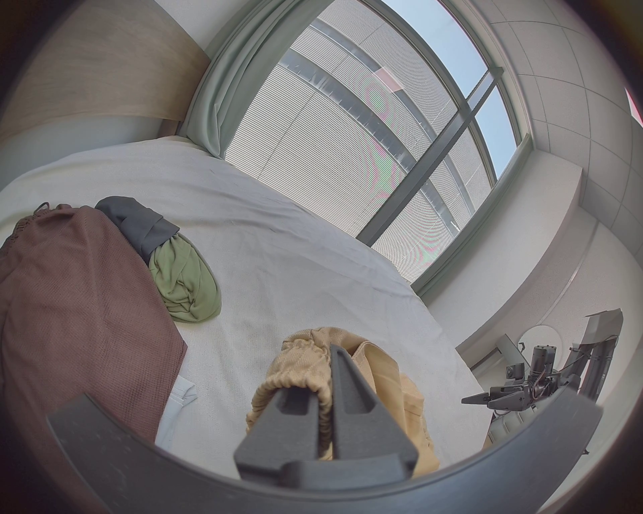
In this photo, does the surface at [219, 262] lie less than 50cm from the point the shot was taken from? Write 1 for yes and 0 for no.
1
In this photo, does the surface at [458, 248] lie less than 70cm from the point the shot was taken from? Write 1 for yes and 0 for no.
0
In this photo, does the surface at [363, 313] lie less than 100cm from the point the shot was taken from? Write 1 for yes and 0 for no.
1
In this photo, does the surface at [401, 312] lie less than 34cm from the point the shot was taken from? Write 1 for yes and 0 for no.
0
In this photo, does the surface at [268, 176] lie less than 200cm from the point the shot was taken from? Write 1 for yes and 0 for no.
1
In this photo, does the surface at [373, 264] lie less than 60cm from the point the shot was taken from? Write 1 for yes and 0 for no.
0
